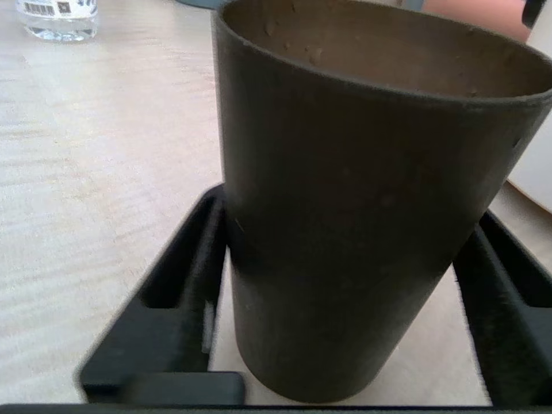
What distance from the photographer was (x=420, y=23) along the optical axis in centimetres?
10.0

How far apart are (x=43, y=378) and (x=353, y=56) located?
0.150 meters

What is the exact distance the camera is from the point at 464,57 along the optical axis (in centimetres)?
9.7

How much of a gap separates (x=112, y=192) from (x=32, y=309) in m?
0.085

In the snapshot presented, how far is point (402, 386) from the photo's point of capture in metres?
0.144

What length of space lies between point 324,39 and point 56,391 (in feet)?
0.474

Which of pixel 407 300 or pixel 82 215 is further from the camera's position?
pixel 82 215

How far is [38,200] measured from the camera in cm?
21.3

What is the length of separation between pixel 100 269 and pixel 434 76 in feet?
0.525

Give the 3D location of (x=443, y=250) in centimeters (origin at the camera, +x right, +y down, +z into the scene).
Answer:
(3.6, 0.9, 7.7)

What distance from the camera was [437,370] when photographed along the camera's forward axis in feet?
0.493

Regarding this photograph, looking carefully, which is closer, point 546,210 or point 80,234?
point 80,234

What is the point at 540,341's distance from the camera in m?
0.060

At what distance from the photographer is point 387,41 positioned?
105 mm

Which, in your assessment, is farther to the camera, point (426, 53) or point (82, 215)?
point (82, 215)

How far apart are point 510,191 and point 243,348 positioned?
24.9 centimetres

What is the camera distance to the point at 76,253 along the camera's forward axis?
18.5cm

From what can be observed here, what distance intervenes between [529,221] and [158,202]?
9.59 inches

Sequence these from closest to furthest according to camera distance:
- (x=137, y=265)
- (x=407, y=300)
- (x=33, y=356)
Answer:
(x=407, y=300) → (x=33, y=356) → (x=137, y=265)

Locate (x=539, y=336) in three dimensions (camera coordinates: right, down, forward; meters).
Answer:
(0.046, 0.022, 0.061)

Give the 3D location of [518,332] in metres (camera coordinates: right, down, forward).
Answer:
(0.044, 0.023, 0.064)

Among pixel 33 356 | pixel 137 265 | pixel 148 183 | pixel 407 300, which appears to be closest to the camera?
pixel 407 300

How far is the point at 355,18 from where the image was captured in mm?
102
